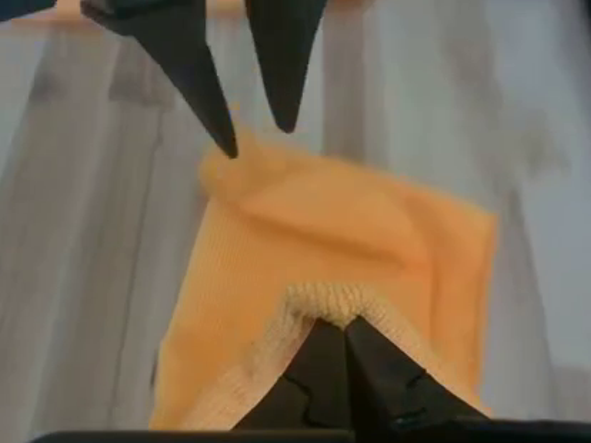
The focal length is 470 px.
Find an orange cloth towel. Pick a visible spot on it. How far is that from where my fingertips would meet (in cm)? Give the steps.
Where the fingertips would meet: pixel (332, 335), depth ≈ 10.9 cm
Orange cloth towel: pixel (334, 243), depth ≈ 25.4 cm
Forward = object depth − fingertip depth = 25.4 − 10.9 = 14.5 cm
Right of the fingertips ≈ 1.6 cm
Down from the fingertips ≈ -2.5 cm
Straight-line distance = √(forward² + right² + down²) = √(14.5² + 1.6² + (-2.5)²) = 14.8 cm
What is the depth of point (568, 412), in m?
0.247
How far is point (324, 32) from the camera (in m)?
0.329
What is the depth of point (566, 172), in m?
0.314
